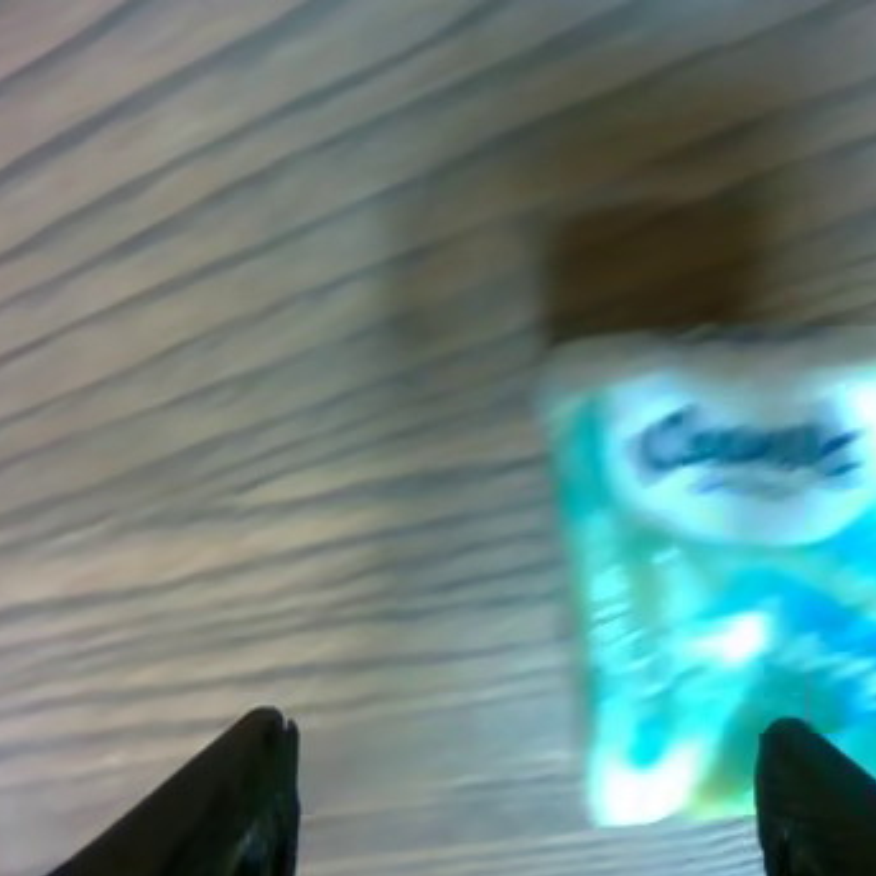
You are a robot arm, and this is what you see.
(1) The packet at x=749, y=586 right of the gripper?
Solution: Yep
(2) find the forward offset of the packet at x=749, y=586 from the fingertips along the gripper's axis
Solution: About 0.020 m.
